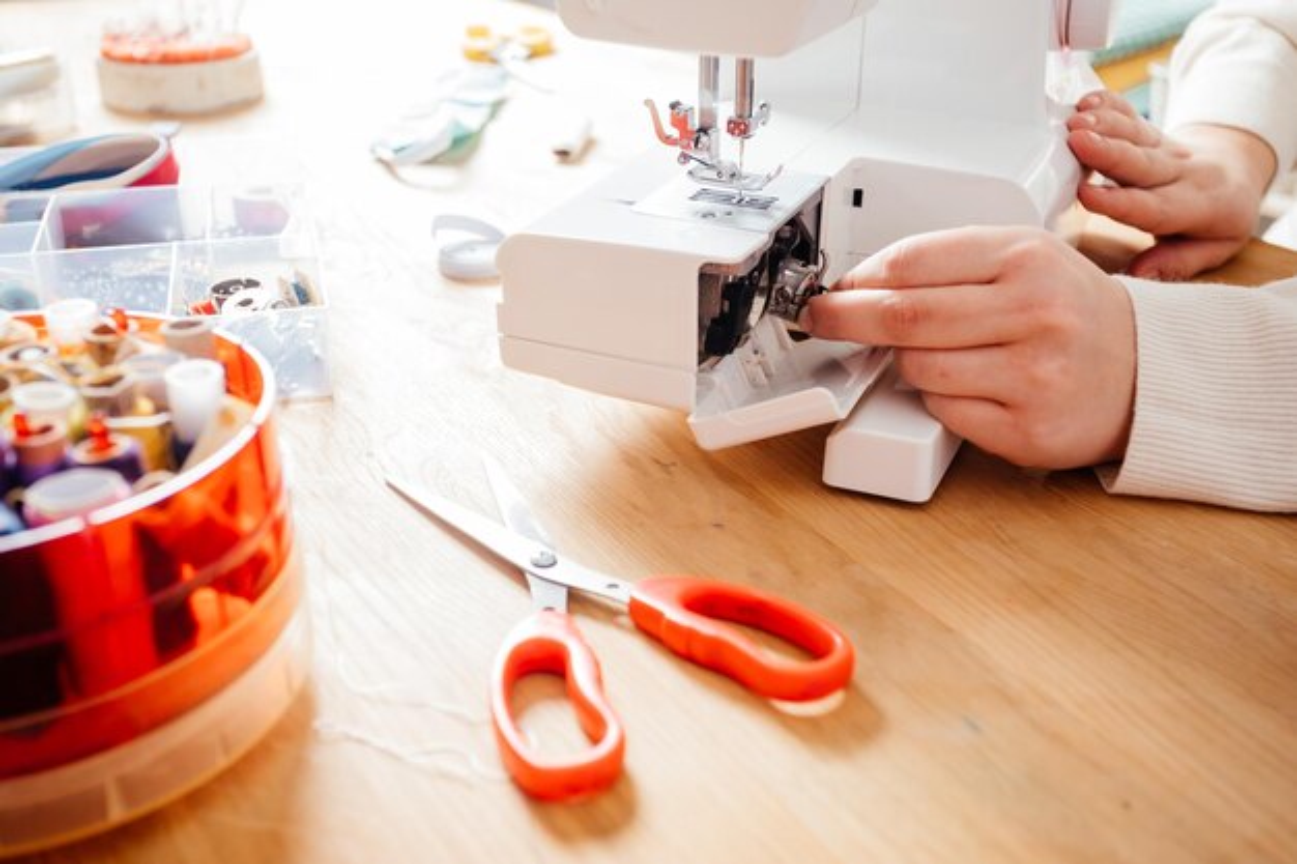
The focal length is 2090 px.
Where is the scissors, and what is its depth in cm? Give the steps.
Pixel: (653, 612)
Edges: (388, 483), (848, 682)
Size in the image = √((848 − 388)² + (682 − 483)²) = 501 px
Physical size ≈ 17.5 cm
Depth = focal length × physical size / size in the image = 2090 × 17.5 / 501 = 73.0 cm
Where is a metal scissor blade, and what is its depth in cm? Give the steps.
Pixel: (473, 525)
Edges: (386, 477), (552, 554)
Size in the image = √((552 − 386)² + (554 − 477)²) = 183 px
Physical size ≈ 7.0 cm
Depth = focal length × physical size / size in the image = 2090 × 7.0 / 183 = 79.9 cm
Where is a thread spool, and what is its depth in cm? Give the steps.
Pixel: (73, 494)
Edges: (23, 508), (129, 483)
Size in the image = √((129 − 23)² + (508 − 483)²) = 109 px
Physical size ≈ 3.3 cm
Depth = focal length × physical size / size in the image = 2090 × 3.3 / 109 = 63.3 cm
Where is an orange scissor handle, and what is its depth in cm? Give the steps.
Pixel: (734, 649)
Edges: (630, 593), (850, 674)
Size in the image = √((850 − 630)² + (674 − 593)²) = 234 px
Physical size ≈ 8.2 cm
Depth = focal length × physical size / size in the image = 2090 × 8.2 / 234 = 73.2 cm
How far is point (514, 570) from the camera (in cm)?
78.5
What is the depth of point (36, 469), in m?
0.654
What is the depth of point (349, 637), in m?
0.752
